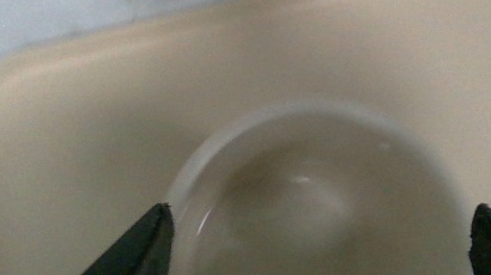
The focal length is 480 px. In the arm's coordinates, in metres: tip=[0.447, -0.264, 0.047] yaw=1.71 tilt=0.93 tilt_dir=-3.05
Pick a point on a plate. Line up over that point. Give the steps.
Plate: pixel (66, 124)
Where the gripper would land: (263, 262)
Offset right in the picture ~ -0.096 m
Offset up in the picture ~ 0.061 m
Picture right, in the arm's axes = (cos(yaw), sin(yaw)) = (cos(1.71), sin(1.71)) = (-0.139, 0.990)
Picture up, in the arm's axes = (-sin(yaw), cos(yaw)) = (-0.990, -0.139)
Move = offset right * picture right + offset up * picture up = -0.096 * (-0.139, 0.990) + 0.061 * (-0.990, -0.139) = (-0.047, -0.104) m
Goal = tip + move = (0.447, -0.264) + (-0.047, -0.104) = (0.400, -0.368) m
Length of the move = sqrt((-0.047)**2 + (-0.104)**2) = 0.114 m
Lined up before the move (within 0.02 m)? 0.114 >= 0.02, so no
